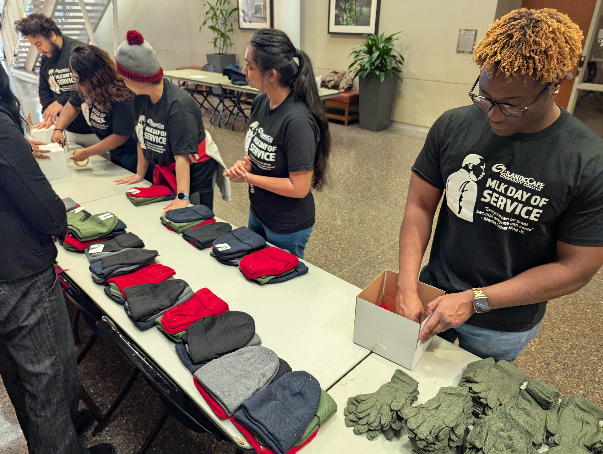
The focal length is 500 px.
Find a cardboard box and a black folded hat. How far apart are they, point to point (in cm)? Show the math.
Cardboard box: at (388, 322), depth ≈ 125.0 cm
Black folded hat: at (219, 335), depth ≈ 133.4 cm
Gap in the image plane ≈ 44.2 cm
Depth gap = 133.4 - 125.0 = 8.4 cm
Distance = √(gap in the image plane² + depth gap²) = √(44.2² + 8.4²) = 45.0 cm
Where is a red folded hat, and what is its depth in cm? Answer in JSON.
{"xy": [193, 311], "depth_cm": 142.6}
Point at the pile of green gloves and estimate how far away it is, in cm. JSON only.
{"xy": [381, 407], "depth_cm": 115.1}
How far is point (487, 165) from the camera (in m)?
1.185
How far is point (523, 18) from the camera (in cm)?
104.9
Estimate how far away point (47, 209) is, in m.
1.283
